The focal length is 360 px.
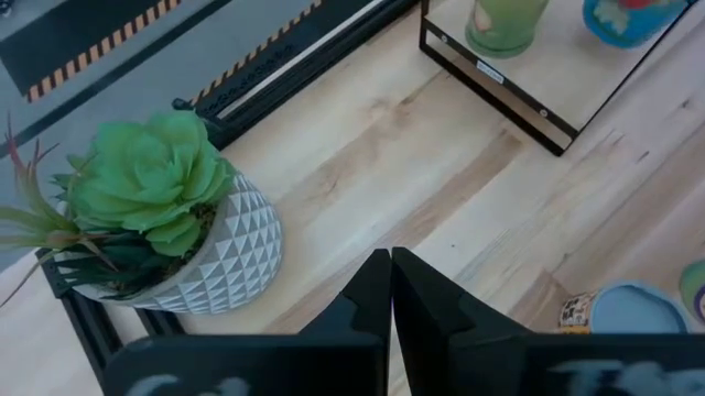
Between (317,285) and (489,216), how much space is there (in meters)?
0.179

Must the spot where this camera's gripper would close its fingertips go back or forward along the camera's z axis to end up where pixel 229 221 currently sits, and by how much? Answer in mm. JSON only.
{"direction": "forward", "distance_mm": 135}

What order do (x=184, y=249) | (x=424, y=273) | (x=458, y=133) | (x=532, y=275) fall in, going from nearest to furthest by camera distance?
(x=424, y=273)
(x=184, y=249)
(x=532, y=275)
(x=458, y=133)

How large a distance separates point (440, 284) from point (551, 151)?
34.2cm

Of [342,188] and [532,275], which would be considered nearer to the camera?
[532,275]

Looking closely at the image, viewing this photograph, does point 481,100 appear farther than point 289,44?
No

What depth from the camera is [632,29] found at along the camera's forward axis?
0.958ft

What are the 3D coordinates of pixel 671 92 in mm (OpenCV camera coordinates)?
(330, -114, 370)

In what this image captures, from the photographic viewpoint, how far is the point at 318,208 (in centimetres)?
37.0

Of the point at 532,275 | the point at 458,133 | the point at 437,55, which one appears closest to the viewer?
the point at 532,275

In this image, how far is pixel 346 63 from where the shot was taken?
1.419 feet

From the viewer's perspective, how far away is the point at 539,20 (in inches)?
13.18

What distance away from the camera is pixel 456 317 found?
2.50 inches

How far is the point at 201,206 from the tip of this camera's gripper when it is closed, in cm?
16.6

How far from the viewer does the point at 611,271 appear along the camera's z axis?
0.315 m

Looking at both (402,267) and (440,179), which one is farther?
(440,179)

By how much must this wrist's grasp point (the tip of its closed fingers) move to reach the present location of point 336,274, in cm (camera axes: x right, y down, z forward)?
(-2.9, 5.1, 23.4)

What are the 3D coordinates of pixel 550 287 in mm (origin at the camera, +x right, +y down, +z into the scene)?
(173, 77, 316)

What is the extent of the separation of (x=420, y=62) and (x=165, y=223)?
1.096 ft

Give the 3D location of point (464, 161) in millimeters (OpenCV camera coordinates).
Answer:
(112, -42, 369)

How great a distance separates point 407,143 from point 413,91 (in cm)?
6.8

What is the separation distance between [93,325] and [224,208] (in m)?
0.220

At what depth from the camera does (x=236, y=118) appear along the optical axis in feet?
1.319

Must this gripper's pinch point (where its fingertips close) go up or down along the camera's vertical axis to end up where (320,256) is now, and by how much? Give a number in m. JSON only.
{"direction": "down", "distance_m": 0.035}

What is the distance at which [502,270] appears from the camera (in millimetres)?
326

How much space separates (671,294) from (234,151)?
0.444m

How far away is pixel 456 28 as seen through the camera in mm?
375
